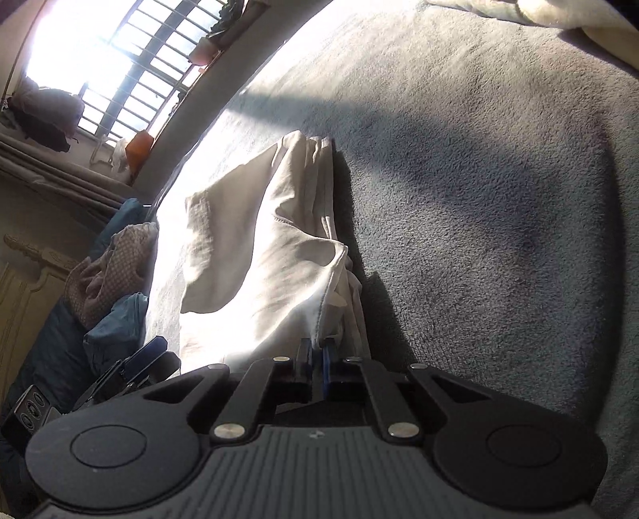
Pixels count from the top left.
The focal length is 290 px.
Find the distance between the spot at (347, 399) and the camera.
Roughly 3.5 in

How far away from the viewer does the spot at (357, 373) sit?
Roughly 3.6 in

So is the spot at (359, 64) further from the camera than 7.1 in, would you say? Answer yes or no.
Yes

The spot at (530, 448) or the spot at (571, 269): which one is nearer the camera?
The spot at (530, 448)

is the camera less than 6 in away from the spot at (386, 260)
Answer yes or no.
No

